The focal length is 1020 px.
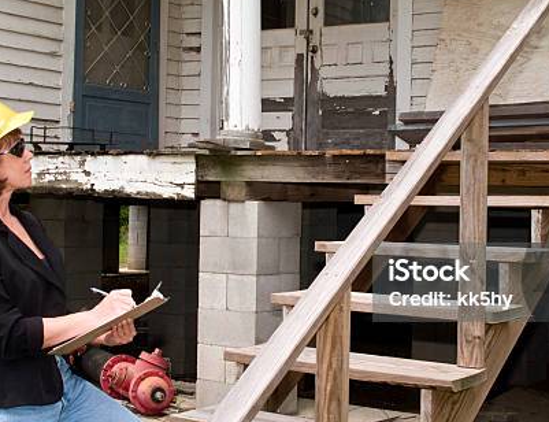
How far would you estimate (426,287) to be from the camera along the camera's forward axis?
5630 millimetres

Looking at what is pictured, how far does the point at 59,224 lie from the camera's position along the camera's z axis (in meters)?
9.09

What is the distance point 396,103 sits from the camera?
822 cm

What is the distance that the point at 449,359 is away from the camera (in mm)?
8330

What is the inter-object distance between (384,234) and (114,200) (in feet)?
21.7

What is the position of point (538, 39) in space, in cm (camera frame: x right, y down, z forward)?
(187, -122, 716)

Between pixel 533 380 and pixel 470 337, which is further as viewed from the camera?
pixel 533 380

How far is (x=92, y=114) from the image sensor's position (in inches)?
347

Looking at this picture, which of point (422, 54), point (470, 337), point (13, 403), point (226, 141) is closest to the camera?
point (13, 403)

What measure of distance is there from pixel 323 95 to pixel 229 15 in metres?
2.48

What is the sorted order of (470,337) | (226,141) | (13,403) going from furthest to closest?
1. (226,141)
2. (470,337)
3. (13,403)

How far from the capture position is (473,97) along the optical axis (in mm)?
3856

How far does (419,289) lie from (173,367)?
17.0ft

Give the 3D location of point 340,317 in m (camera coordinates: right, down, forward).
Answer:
(0.20, 0.32, 3.13)

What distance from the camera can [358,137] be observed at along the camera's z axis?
8.47 meters

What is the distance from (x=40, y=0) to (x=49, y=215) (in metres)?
1.88

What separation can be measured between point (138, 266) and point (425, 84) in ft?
49.7

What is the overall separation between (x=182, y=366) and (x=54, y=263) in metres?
7.74

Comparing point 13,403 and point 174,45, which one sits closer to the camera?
point 13,403

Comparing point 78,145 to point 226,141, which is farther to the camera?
point 78,145

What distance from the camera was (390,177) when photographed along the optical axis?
5399mm

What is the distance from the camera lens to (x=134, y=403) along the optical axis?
6.76 m

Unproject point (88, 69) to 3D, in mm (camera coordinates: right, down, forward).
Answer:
(-1607, -1224, 8821)
